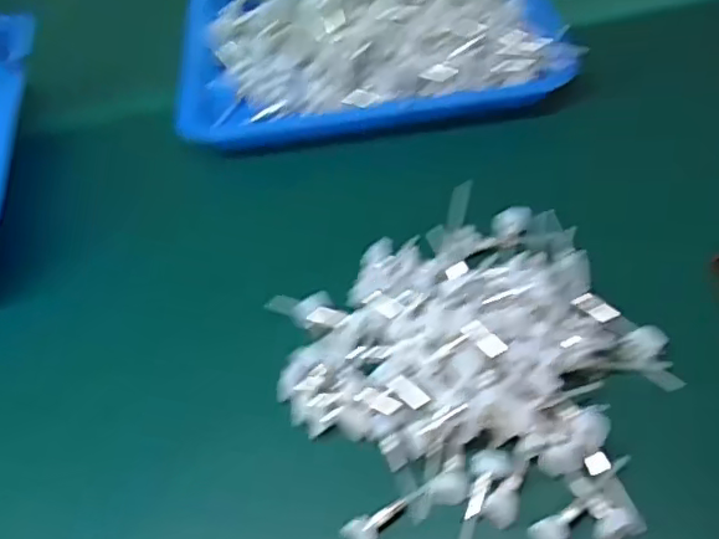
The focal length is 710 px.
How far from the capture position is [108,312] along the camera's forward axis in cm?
66.9

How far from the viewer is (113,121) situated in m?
0.692

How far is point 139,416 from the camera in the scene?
26.15 inches

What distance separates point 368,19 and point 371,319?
28.7 centimetres

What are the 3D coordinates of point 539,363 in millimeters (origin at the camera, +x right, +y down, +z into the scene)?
(103, 54, 403)

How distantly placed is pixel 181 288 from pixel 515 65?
38.1 cm

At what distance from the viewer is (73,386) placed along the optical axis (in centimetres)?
63.0

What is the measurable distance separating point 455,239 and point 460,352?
0.397 feet

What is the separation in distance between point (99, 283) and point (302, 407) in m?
0.323

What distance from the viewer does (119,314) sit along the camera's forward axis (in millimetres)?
676

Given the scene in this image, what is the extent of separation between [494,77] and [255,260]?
31.1 cm

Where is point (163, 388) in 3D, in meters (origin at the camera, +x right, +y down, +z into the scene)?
(-0.189, 0.115, 0.685)

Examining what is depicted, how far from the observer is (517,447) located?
0.390 m

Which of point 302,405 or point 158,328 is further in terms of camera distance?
point 158,328

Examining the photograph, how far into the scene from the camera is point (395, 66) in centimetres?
60.8

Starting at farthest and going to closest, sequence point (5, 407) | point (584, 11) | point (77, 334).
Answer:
1. point (584, 11)
2. point (77, 334)
3. point (5, 407)

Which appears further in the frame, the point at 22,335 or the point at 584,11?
the point at 584,11

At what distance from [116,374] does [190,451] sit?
0.338 feet

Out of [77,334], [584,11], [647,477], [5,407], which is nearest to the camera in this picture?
[647,477]

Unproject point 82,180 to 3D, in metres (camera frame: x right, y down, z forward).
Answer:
(-0.255, -0.081, 0.666)

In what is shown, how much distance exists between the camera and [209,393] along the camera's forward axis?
70.9 cm

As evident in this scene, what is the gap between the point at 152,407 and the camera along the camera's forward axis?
2.214 ft
